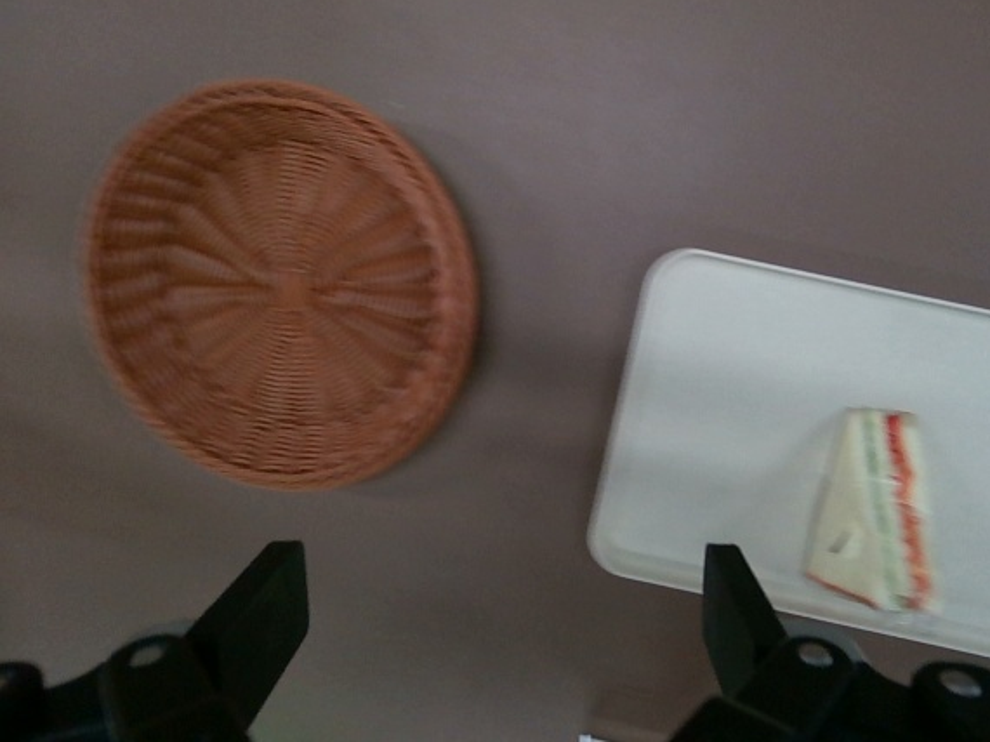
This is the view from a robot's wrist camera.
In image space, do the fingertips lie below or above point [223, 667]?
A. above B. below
A. above
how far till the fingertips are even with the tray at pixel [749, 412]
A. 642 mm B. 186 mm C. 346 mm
C. 346 mm
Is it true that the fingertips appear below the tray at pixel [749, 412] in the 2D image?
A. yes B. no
A. yes
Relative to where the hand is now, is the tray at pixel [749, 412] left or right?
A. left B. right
B. right
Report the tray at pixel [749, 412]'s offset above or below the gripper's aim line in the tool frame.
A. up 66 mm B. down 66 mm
B. down 66 mm
